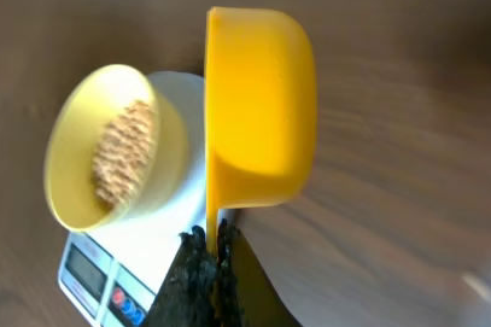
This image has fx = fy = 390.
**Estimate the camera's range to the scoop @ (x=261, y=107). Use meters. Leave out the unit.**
0.100

